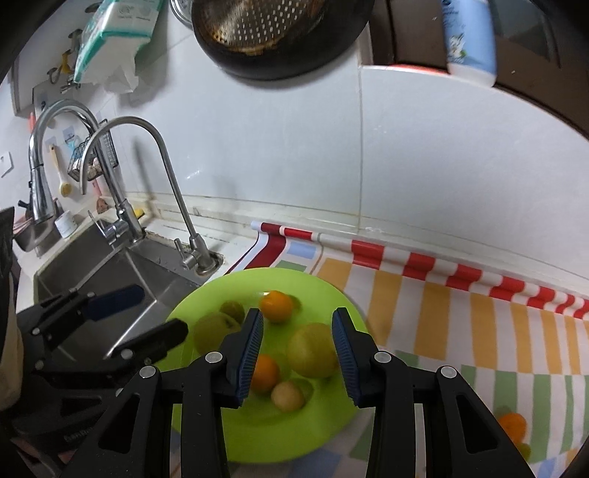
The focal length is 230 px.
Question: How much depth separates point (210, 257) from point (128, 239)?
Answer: The additional distance from the camera to point (128, 239), beyond point (210, 257), is 10.4 cm.

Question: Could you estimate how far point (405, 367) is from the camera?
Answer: Point (405, 367) lies at roughly 6.5 cm from the camera.

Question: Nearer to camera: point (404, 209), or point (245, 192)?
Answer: Between point (404, 209) and point (245, 192), the one that comes first in depth is point (404, 209).

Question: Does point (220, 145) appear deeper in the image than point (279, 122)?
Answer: yep

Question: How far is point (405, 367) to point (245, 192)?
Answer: Point (405, 367) and point (245, 192) are 33.4 cm apart.

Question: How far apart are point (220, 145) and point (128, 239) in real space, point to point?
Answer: The real-world distance between point (220, 145) and point (128, 239) is approximately 37.0 cm.

